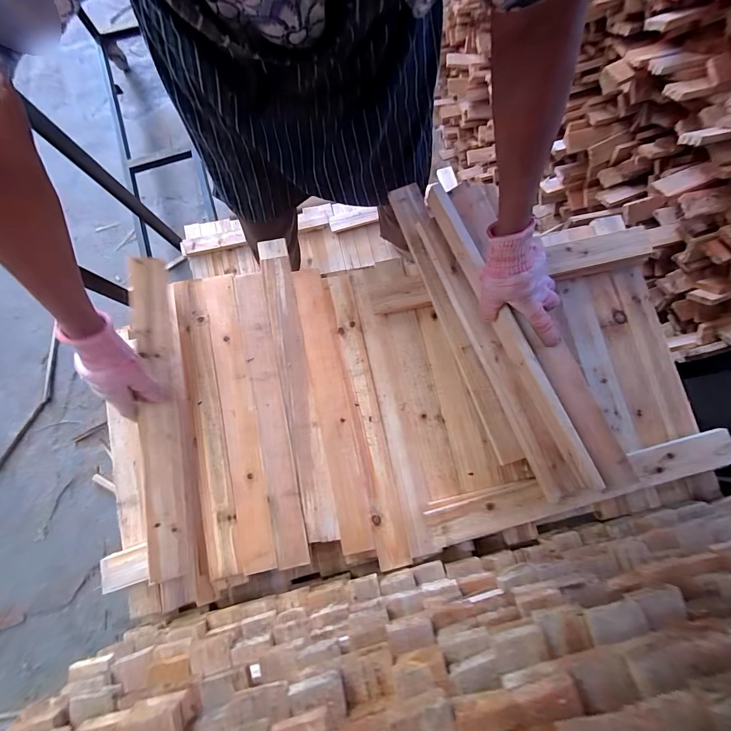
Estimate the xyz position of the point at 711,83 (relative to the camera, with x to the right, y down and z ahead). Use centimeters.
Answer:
(67.2, -54.9, 65.9)

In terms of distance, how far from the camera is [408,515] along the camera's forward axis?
551 mm

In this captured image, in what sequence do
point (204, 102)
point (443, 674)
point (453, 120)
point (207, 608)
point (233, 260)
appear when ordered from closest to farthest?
point (443, 674) < point (204, 102) < point (207, 608) < point (233, 260) < point (453, 120)

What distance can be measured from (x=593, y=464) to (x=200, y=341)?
0.631 metres

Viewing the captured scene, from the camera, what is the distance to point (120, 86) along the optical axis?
184.0 cm

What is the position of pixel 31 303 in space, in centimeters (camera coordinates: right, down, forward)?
(-174.0, -32.4, 176.4)

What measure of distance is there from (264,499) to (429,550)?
0.274m

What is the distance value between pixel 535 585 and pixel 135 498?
2.082ft

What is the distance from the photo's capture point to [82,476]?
1673 millimetres

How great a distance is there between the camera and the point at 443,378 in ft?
1.933

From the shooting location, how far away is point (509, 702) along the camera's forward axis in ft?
0.924

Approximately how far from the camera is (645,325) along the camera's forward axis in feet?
1.918

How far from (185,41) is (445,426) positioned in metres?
0.634

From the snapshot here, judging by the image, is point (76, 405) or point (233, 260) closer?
point (233, 260)

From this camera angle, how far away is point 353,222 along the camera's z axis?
47.02 inches

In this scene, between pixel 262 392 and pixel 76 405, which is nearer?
pixel 262 392

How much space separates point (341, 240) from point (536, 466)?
3.141 feet

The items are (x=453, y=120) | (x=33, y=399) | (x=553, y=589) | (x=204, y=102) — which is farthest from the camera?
(x=33, y=399)

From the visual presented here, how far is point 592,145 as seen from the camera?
971 millimetres

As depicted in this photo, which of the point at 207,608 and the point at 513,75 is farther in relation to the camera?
the point at 207,608

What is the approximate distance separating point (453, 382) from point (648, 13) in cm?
93.9

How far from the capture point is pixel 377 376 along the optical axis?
59.2 cm

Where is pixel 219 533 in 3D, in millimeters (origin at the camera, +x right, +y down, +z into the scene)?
(-229, 262, 530)
